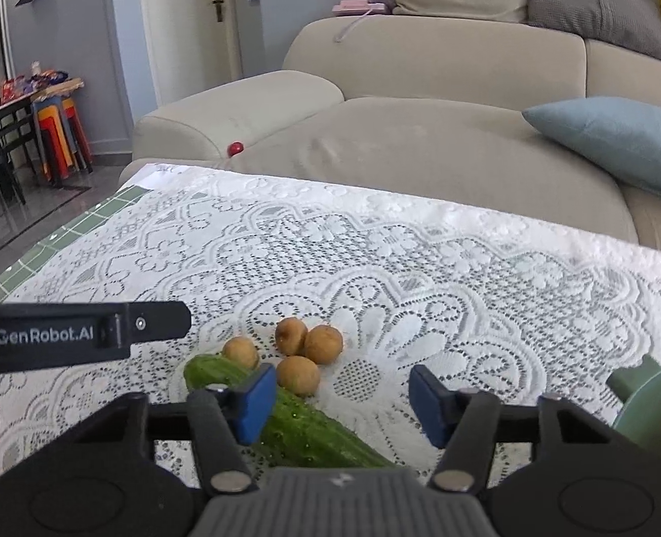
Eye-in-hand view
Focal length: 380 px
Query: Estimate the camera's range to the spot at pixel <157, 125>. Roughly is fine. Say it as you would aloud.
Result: seventy-six centimetres
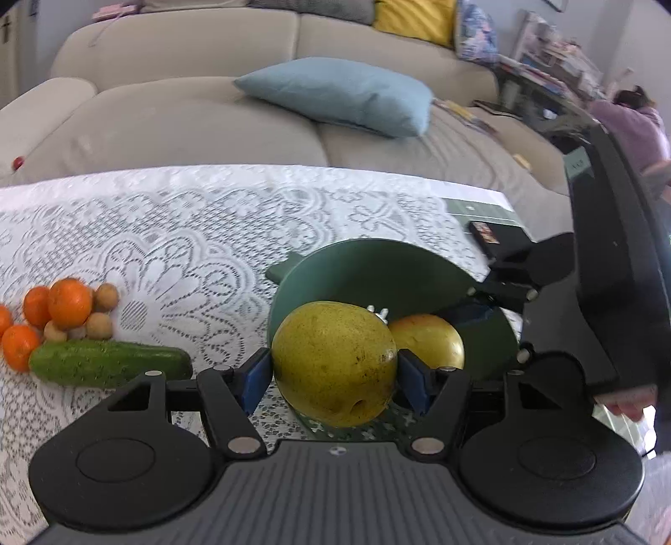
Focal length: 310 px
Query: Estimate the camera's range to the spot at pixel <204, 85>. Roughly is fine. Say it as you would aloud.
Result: sixty-eight centimetres
